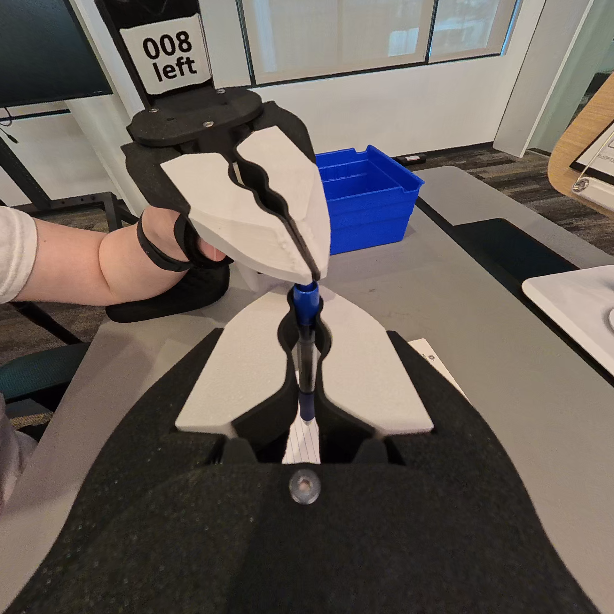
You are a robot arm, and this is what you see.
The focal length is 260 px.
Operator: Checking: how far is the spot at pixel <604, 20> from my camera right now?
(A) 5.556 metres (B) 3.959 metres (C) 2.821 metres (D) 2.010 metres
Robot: D
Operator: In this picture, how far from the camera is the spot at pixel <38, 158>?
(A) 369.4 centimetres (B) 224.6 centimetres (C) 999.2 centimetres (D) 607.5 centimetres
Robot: B
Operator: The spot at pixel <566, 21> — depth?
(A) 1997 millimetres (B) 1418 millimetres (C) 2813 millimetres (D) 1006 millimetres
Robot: A
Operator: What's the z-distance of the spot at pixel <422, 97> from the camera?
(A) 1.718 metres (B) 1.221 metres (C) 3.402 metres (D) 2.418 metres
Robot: D
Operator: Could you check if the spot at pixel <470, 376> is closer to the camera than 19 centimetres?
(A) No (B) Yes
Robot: A
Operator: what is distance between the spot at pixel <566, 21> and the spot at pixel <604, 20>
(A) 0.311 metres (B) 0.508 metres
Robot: A
